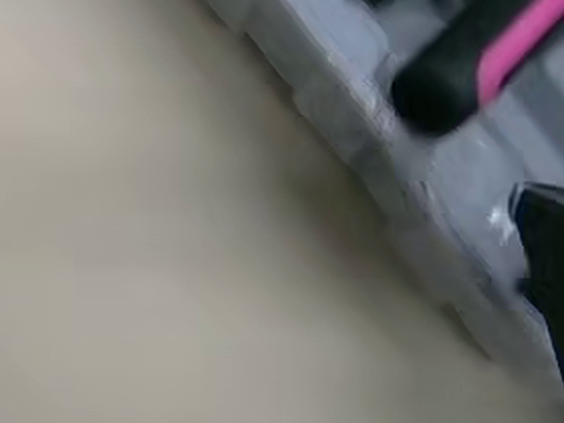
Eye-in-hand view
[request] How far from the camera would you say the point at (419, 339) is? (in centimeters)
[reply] approximately 13.0 centimeters
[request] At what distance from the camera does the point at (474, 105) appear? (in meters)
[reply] approximately 0.111 meters
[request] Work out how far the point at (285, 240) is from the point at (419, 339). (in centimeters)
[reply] approximately 2.7 centimeters
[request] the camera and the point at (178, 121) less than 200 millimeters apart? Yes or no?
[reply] yes
